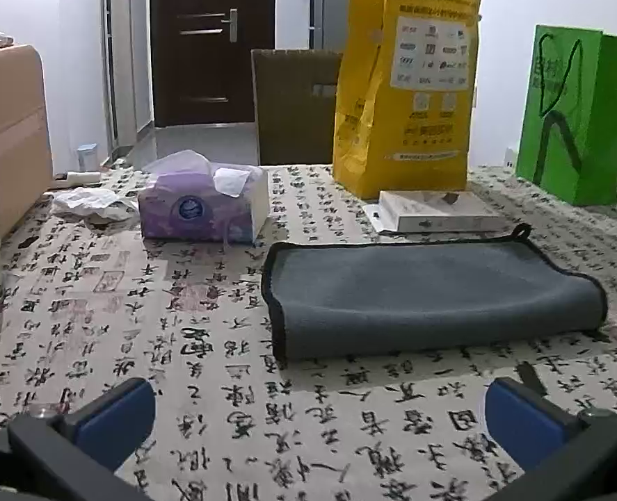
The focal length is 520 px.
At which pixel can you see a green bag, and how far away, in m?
[579, 115], 0.682 m

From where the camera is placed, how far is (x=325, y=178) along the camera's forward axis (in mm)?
804

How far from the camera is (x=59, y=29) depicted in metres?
2.447

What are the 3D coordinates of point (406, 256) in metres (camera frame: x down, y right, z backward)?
(0.006, 0.098, -0.515)

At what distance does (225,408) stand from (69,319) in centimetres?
18.6

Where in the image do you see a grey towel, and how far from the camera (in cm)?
(429, 296), 43.5 cm

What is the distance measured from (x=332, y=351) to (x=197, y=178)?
0.868ft

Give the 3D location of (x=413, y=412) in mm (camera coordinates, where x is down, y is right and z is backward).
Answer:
(107, 69, -328)

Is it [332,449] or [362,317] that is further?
[362,317]

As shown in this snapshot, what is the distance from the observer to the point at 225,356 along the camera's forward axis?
0.384 meters

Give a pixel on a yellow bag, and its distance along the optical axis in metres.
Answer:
(408, 84), 0.631 metres

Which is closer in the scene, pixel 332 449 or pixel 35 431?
pixel 35 431

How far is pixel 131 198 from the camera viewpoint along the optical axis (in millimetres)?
714

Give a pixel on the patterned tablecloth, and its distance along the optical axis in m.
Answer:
[255,459], 0.290 m

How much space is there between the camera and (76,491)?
6.6cm

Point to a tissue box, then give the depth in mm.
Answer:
(203,206), 551 mm

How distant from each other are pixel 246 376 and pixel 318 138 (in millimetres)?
1122

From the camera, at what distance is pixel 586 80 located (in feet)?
2.150

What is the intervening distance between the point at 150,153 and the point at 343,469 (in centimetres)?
389.6

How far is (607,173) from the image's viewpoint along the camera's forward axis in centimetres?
69.9

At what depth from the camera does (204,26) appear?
435.6 cm

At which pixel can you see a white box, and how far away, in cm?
[439, 212], 60.1 cm

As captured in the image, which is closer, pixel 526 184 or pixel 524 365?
pixel 524 365
